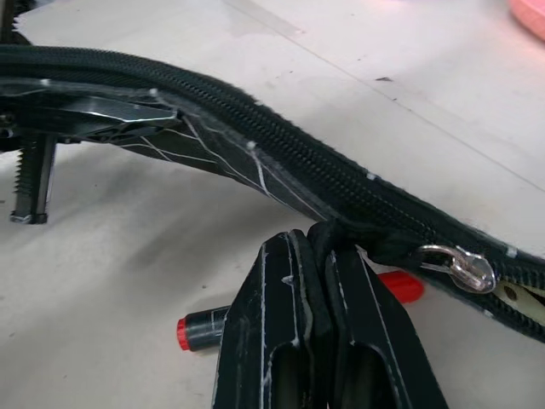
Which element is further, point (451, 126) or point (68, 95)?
point (451, 126)

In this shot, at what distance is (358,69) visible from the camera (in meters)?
0.290

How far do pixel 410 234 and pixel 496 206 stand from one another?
15.6 cm

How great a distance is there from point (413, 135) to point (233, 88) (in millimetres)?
184

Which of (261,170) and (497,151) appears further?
(497,151)

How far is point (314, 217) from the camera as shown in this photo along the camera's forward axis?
3.94 inches

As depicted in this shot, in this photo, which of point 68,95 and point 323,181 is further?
point 68,95

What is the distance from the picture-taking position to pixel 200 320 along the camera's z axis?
161 millimetres

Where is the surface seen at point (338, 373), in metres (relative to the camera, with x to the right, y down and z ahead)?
(0.012, 0.030, 0.060)

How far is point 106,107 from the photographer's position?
0.361 ft

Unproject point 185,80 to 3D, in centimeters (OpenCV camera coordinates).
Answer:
(-2.4, -3.5, 9.3)

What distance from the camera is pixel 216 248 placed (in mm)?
201

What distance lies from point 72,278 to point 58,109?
0.400ft

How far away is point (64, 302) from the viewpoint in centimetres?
19.3

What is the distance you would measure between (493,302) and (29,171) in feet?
0.596

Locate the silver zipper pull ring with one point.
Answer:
(464, 267)

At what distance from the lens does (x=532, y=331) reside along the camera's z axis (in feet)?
0.276

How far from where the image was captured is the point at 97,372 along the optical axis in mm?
167
